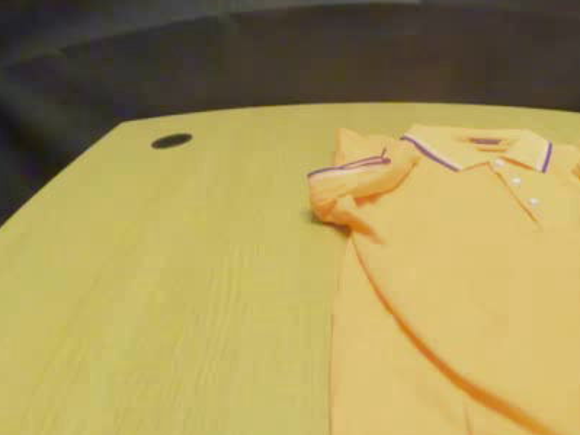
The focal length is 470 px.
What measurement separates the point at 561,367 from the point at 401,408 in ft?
0.311

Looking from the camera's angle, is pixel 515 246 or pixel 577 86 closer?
pixel 515 246

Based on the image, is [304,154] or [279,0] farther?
[279,0]

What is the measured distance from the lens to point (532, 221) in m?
0.357

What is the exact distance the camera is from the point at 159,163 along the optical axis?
1.875 ft

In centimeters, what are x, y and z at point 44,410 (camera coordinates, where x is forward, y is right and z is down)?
(22.8, -15.4, 11.8)

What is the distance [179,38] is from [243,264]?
1.922 ft

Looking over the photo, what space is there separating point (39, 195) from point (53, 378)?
1.164ft

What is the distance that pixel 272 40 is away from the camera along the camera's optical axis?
28.74 inches

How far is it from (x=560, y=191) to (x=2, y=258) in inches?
21.88

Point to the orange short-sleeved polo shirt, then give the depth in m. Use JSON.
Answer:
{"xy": [567, 338], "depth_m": 0.229}

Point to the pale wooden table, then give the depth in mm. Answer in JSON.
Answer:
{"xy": [87, 338], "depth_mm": 285}

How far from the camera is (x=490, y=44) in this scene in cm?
67.6

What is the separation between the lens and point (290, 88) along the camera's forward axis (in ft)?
2.513

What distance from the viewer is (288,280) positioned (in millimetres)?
320

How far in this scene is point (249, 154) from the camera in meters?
0.564

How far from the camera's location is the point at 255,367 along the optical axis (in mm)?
247

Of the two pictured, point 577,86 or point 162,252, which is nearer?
point 162,252

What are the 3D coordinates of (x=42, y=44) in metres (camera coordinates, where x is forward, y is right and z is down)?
(0.751, -0.492, -0.391)
